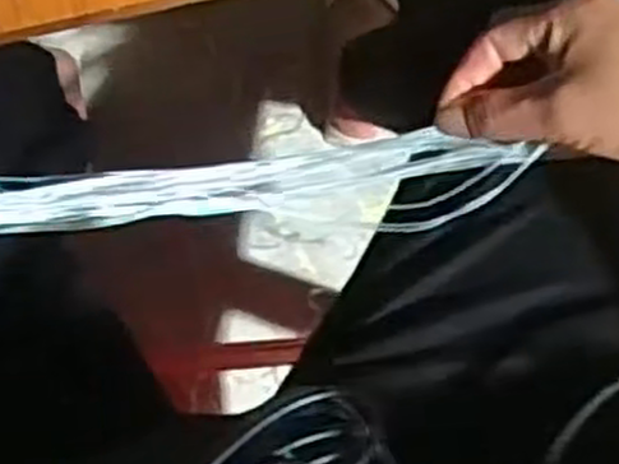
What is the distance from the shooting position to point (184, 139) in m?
1.005

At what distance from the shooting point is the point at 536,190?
1.599 feet

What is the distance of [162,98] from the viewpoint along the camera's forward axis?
38.76 inches

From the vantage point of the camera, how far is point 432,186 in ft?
1.755

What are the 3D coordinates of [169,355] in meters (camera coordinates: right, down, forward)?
(-0.140, 0.119, 0.965)

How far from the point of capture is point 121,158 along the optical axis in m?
0.988

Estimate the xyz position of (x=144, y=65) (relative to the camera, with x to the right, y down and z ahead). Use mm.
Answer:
(-167, -168, 967)

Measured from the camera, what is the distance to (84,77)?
0.968 metres

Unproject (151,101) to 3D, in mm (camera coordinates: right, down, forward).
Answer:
(-163, -134, 981)

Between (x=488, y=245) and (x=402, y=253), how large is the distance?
4.2 cm

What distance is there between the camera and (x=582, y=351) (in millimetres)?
469

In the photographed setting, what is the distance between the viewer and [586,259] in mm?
474

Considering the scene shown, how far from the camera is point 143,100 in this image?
978 millimetres
